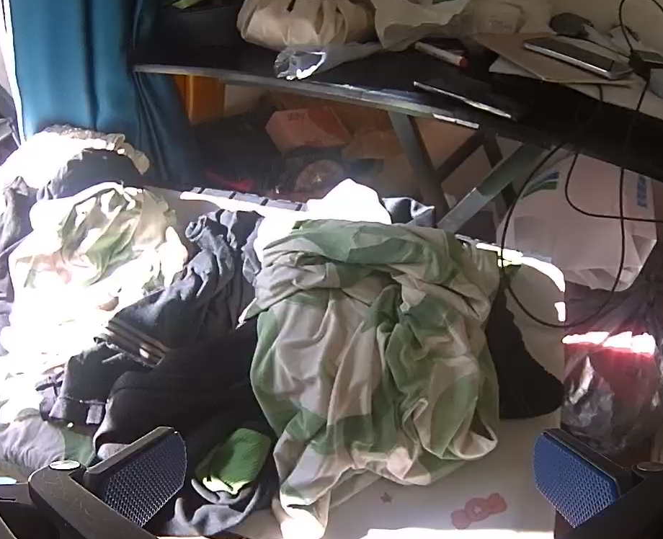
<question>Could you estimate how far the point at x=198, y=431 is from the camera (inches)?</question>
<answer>20 inches</answer>
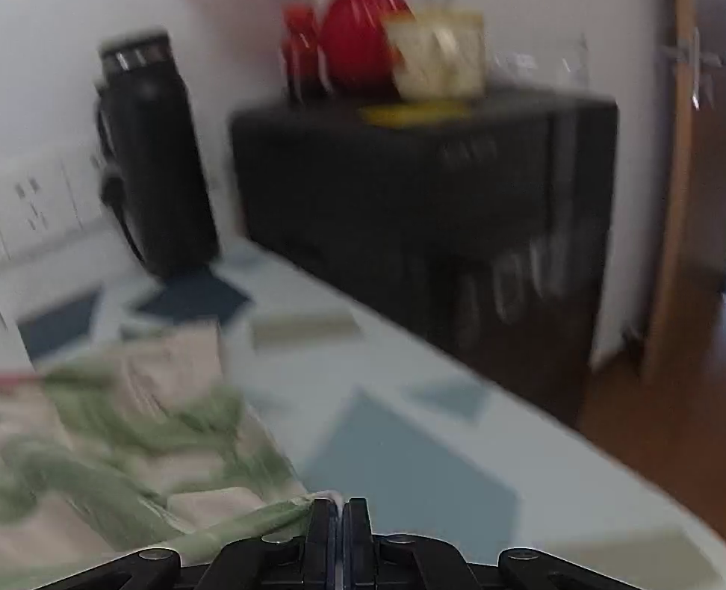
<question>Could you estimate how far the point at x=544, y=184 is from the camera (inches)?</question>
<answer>19 inches</answer>
